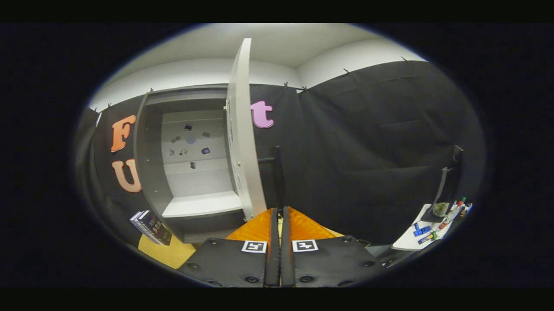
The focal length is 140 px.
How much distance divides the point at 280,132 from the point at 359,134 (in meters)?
0.628

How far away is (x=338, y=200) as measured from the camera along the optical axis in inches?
42.82

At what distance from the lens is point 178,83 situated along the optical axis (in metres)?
0.947

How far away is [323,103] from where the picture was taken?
1150mm

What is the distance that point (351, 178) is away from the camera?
998 mm

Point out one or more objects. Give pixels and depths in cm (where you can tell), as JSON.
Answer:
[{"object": "white side table", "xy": [407, 241]}, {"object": "thin black handle", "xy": [277, 172]}, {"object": "pale shelf", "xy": [201, 203], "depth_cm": 57.2}, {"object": "yellow table", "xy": [169, 255]}, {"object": "grey cabinet", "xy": [149, 172]}]

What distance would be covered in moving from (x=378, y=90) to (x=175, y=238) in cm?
168.7

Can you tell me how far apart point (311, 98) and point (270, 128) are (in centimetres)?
55.6

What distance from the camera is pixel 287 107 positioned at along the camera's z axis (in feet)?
3.923

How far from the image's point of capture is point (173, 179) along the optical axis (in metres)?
0.621

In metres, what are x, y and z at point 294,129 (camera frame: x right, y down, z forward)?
(0.122, -0.316, 1.212)

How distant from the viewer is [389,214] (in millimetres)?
740

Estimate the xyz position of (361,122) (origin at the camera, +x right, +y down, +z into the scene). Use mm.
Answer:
(612, -334, 906)

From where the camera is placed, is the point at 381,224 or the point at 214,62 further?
the point at 214,62

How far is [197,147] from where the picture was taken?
692 millimetres

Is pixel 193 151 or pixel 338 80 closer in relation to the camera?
pixel 193 151

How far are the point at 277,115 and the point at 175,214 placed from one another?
42.29 inches
